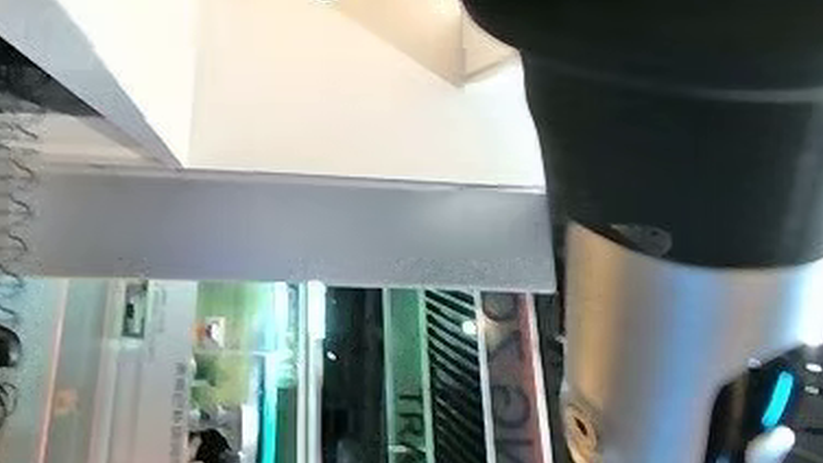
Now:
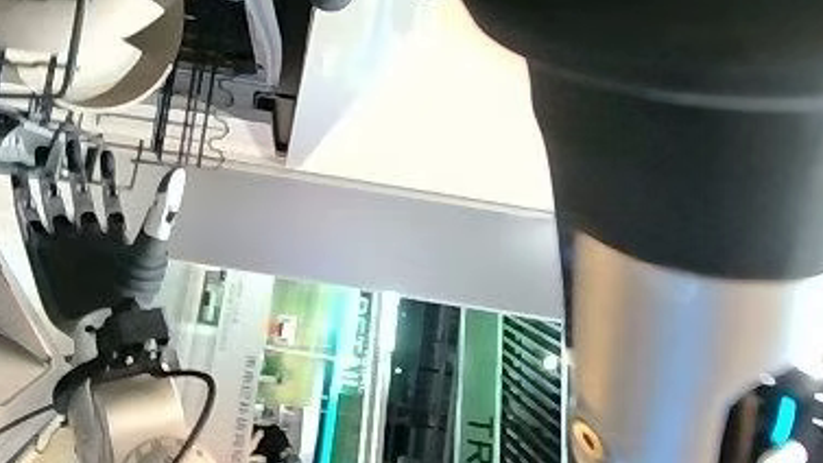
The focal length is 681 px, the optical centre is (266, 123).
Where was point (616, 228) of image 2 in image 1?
on the gripper
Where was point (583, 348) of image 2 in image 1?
on the gripper
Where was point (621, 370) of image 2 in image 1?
on the gripper
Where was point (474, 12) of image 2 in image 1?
on the gripper
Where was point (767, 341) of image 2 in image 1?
on the gripper
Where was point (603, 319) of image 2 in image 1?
on the gripper
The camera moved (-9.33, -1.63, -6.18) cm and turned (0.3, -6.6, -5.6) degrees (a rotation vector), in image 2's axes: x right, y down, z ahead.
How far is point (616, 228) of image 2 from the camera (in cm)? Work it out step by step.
In image 1: it moves with the camera, so can't triangulate
Estimated depth ≈ 6.8 cm
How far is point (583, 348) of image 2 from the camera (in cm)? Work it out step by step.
In image 1: it moves with the camera, so can't triangulate
Estimated depth ≈ 8.5 cm
